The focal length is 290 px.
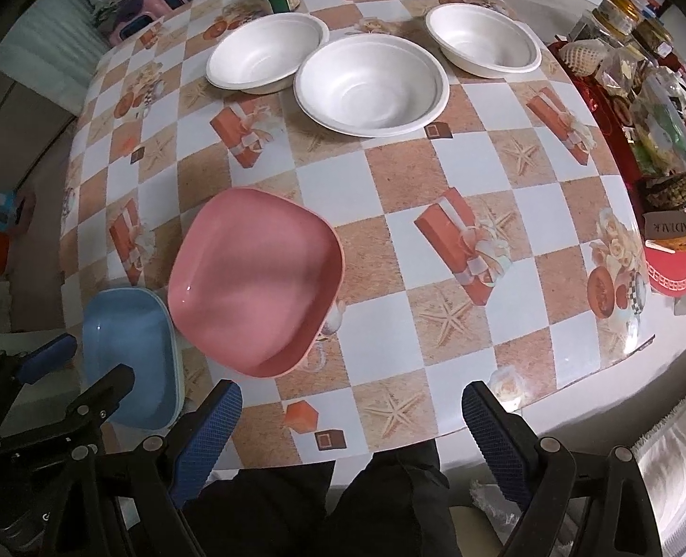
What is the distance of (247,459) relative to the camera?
0.227m

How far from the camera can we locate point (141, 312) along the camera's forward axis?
241 millimetres

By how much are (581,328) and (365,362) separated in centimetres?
21.2

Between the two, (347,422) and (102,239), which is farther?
(102,239)

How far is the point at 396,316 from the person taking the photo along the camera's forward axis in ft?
0.748

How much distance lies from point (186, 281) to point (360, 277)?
15.2 cm

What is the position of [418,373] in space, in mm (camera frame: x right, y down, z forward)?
(61, 76, 222)

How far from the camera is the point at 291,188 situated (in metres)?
0.246

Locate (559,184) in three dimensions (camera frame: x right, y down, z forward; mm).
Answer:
(212, -98, 220)

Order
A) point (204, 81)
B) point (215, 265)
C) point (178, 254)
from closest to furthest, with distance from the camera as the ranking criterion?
point (178, 254) → point (215, 265) → point (204, 81)

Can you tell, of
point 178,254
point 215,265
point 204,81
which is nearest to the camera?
point 178,254

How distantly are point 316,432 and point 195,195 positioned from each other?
0.817ft

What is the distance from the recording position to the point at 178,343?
0.739 ft

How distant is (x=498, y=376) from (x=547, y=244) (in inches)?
5.08

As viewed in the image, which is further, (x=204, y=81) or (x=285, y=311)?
(x=204, y=81)

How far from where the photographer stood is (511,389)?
211 millimetres

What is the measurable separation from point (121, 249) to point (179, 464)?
30.1 cm

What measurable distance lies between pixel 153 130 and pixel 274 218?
22.5cm

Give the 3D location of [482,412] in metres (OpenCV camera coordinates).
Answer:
(0.048, 0.046, 0.085)

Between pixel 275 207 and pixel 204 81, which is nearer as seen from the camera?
pixel 275 207

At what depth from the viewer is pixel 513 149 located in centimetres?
22.9

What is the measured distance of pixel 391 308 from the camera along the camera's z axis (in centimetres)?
22.9

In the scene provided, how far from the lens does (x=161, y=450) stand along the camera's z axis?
0.062m
